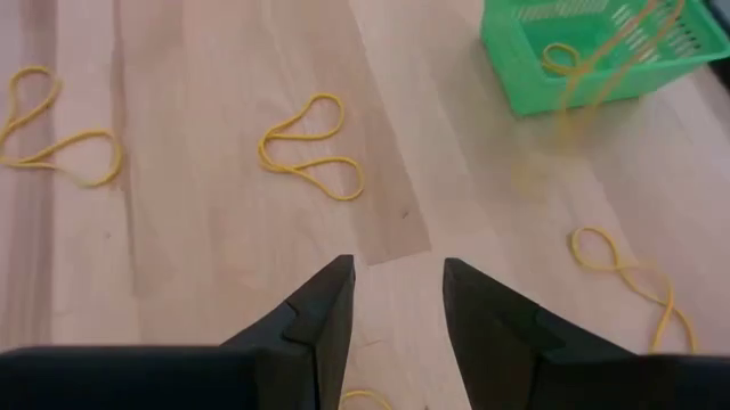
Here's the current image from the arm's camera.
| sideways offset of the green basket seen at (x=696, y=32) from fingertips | Right by 0.235 metres. |
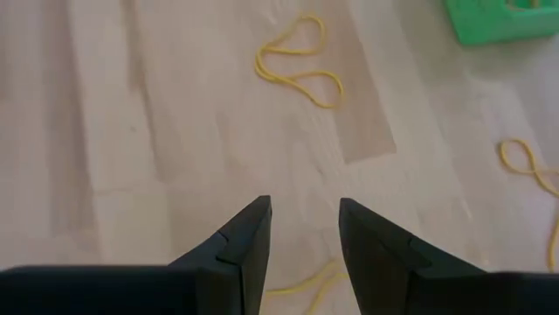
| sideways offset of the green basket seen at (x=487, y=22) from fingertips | Right by 0.162 metres. |
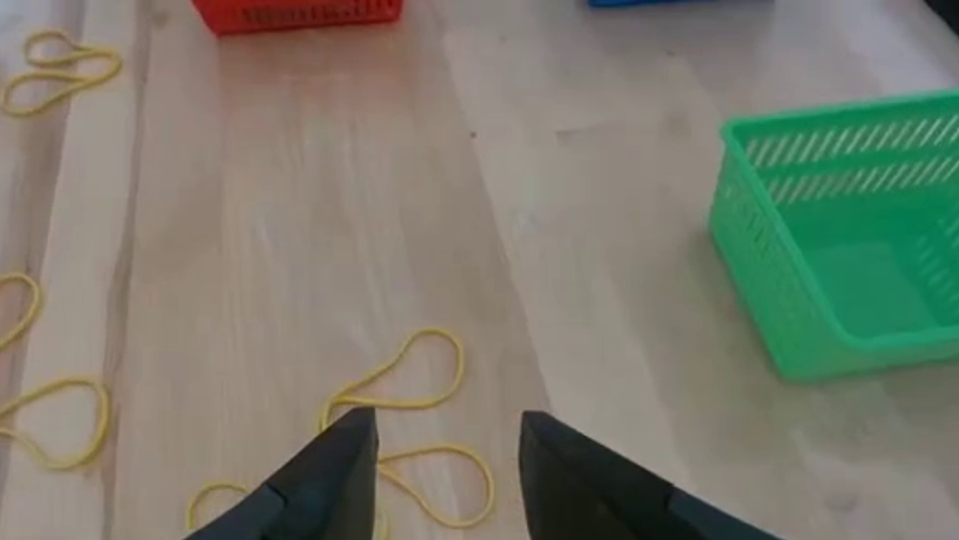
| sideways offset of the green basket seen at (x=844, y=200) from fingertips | Right by 0.211 metres. |
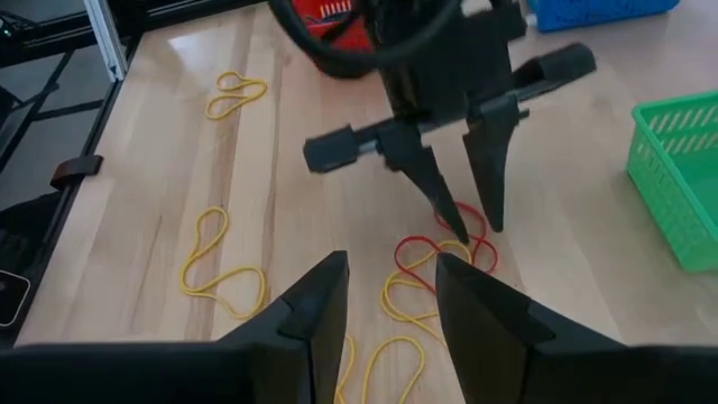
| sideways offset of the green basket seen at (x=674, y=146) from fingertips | Right by 0.221 metres. |
